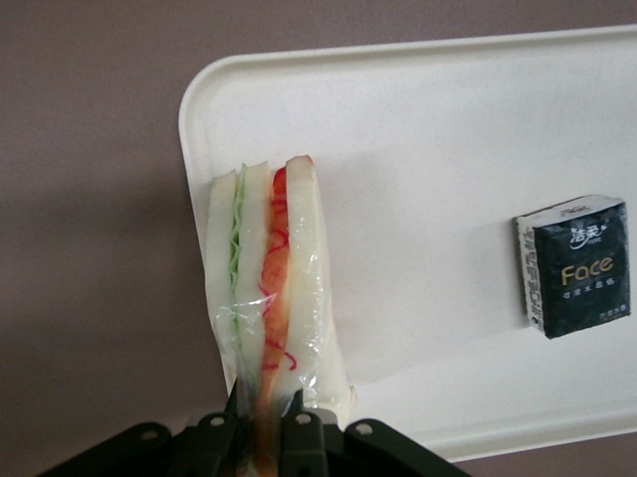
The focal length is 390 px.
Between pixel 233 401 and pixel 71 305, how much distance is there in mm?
149

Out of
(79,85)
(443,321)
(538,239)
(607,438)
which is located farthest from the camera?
(607,438)

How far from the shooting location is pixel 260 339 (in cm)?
12.7

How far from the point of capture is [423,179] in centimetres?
22.5

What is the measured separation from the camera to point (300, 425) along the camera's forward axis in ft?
0.365

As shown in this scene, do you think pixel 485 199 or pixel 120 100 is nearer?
pixel 120 100

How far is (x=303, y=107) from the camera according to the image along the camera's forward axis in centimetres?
20.7

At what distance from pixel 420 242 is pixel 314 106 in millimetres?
101

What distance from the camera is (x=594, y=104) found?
0.224 metres

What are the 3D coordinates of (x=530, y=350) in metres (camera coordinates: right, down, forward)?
(0.143, 0.073, 0.263)

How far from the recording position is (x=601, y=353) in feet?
0.888

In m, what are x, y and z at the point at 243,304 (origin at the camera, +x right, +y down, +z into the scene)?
(-0.026, 0.020, 0.129)

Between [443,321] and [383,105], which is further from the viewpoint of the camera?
[443,321]

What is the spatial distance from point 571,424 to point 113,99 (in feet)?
1.210

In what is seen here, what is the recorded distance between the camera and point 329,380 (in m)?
0.149

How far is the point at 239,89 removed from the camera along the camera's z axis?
0.201m

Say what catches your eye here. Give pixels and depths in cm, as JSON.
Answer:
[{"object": "tray", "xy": [448, 149], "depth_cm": 22.2}, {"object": "sandwich", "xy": [269, 288], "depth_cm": 13.0}]

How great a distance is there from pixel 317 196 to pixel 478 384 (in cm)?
20.1
